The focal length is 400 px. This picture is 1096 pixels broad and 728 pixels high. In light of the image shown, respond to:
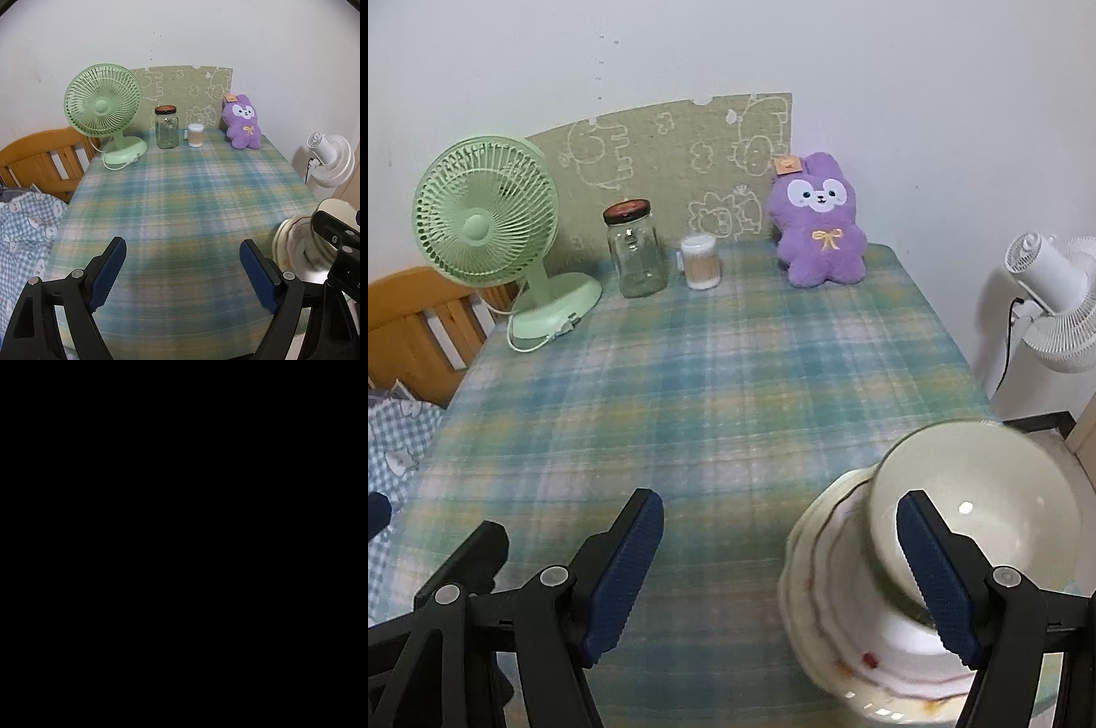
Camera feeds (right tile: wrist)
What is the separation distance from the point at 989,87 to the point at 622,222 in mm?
665

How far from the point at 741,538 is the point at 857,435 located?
152mm

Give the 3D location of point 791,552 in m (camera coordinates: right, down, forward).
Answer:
(0.040, 0.132, 0.255)

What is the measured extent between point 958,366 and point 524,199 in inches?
22.27

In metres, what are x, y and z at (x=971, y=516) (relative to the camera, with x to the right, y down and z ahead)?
(0.150, 0.096, 0.205)

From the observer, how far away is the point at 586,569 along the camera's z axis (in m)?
0.077

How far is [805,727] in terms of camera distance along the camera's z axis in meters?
0.183

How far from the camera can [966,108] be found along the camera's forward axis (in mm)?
502

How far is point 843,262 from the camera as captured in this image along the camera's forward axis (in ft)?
1.826

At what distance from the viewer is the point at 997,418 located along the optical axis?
35.8 centimetres

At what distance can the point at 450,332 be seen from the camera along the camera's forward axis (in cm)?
76.1

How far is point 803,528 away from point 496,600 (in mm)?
233

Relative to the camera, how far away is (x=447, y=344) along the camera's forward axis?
0.794m

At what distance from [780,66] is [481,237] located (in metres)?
0.489

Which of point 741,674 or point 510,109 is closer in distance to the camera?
point 741,674

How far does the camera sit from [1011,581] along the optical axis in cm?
5.9

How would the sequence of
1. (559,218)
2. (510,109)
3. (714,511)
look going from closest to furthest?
(714,511), (510,109), (559,218)

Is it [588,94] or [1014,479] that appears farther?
[588,94]

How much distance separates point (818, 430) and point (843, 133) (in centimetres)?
49.6

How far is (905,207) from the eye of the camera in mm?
645

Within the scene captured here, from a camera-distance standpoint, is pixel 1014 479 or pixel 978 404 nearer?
pixel 1014 479

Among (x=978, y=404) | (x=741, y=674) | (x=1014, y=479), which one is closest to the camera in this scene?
(x=1014, y=479)

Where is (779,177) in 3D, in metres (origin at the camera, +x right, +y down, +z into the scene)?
(0.066, -0.292, 0.572)
